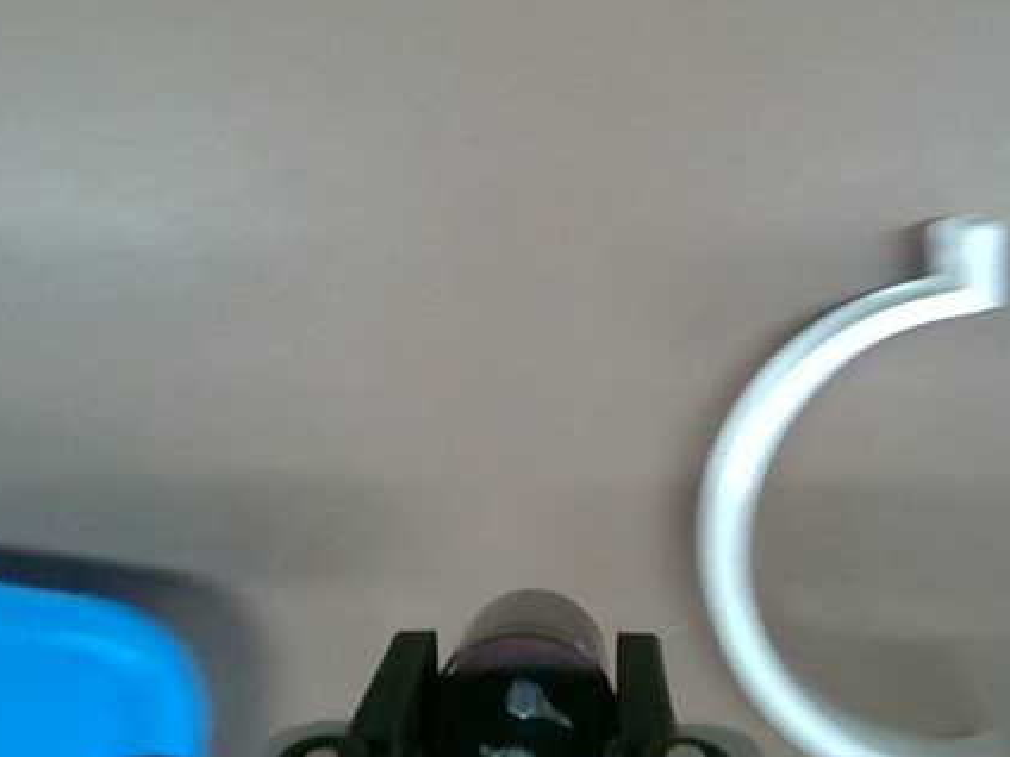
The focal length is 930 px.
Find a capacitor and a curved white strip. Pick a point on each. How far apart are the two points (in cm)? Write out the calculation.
Capacitor: at (518, 741), depth: about 13.6 cm
Curved white strip: at (968, 251), depth: about 26.7 cm
Difference across the image: about 15.1 cm
Depth difference = 26.7 - 13.6 = 13.1 cm
Straight-line distance = sqrt(difference across the image^2 + depth difference^2) = sqrt(15.1^2 + 13.1^2) = 20.0 cm
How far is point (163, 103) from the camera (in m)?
0.280
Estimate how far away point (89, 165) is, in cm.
28.2
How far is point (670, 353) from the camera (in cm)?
29.2
